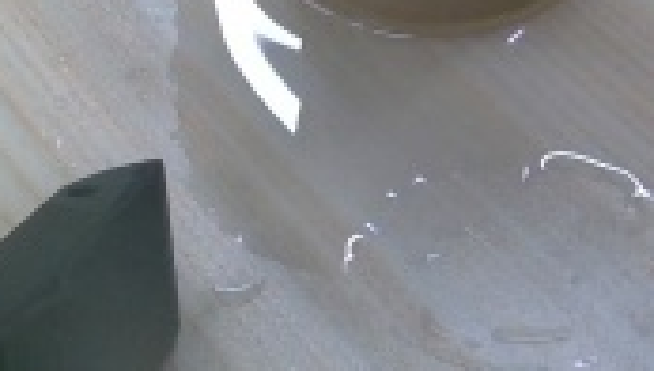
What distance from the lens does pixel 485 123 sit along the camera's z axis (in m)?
0.116

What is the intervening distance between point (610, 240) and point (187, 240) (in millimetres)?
56

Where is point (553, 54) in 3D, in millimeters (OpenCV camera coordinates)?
(34, -20, 120)

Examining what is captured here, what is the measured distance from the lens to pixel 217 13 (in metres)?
0.130

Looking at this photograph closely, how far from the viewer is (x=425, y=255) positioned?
108 millimetres

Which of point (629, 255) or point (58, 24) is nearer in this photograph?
point (629, 255)

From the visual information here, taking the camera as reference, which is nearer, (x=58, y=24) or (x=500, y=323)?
(x=500, y=323)

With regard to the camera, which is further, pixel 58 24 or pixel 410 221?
pixel 58 24

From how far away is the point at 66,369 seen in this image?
0.070m

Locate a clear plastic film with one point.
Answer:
[470, 217]

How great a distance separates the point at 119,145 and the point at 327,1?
1.47 inches

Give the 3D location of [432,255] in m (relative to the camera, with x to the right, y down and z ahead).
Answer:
(0.014, 0.009, 0.108)

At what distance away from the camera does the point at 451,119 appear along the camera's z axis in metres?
0.117

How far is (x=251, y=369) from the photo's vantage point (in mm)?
104

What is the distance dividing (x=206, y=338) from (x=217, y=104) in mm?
35

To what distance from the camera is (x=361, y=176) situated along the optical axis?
0.114m

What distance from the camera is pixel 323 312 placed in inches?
4.18
